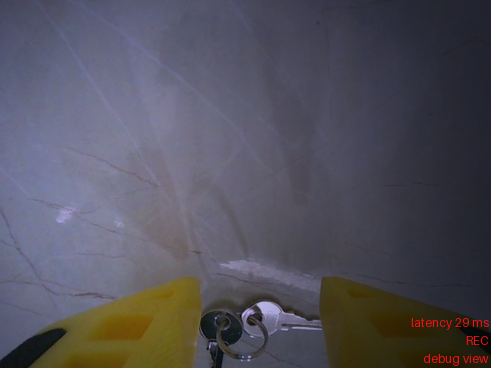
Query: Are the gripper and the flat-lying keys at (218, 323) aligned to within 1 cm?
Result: No
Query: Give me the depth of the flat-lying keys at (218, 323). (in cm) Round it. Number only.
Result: 10
